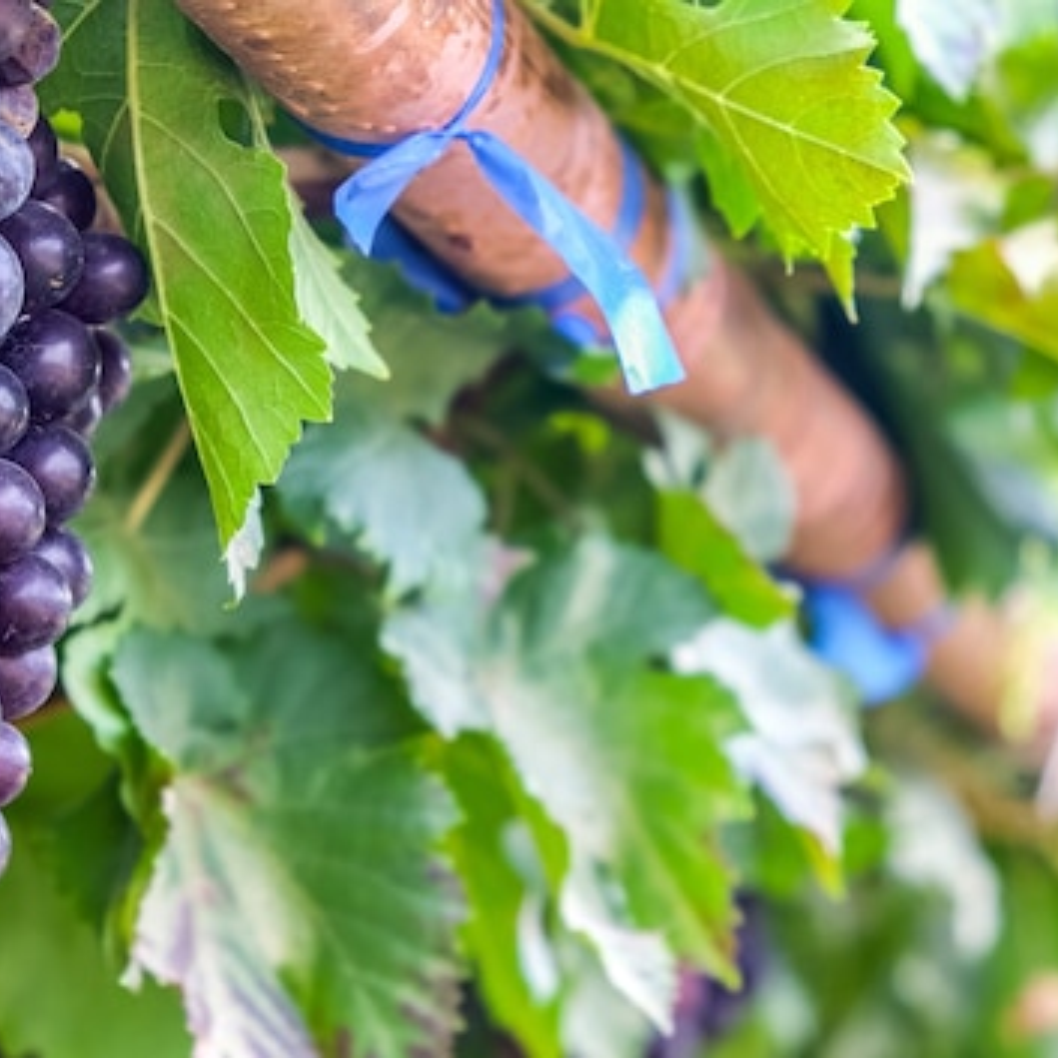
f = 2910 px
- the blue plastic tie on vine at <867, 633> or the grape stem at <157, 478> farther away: The blue plastic tie on vine.
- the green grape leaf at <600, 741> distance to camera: 69cm.
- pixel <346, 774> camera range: 65cm.
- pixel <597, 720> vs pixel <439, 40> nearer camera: Pixel <439, 40>.
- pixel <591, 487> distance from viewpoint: 78cm.
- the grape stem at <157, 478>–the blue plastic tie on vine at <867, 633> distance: 29cm.
